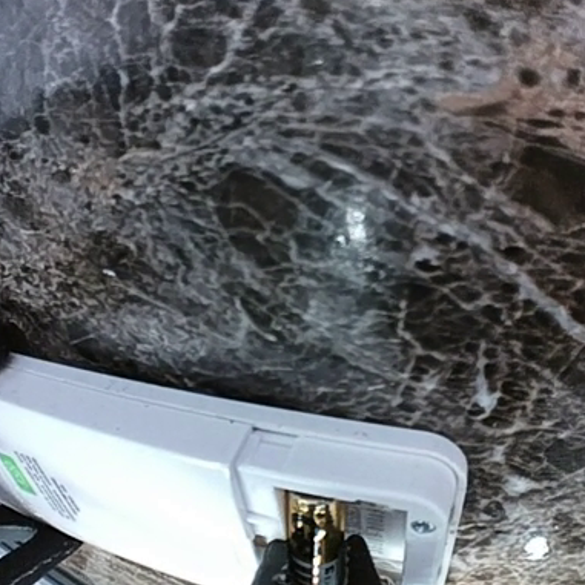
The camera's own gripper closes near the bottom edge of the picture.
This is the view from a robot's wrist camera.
In the left-right direction, how far is the label at (22, 466) from the fingers?
Left: 6.8 cm.
Distance the end effector must still advance to draw even with the label at (22, 466)?
1.5 cm.
What is the up/down distance the TCP must travel in the tool frame to align with the label at (22, 466)?
Up: 0.5 cm.
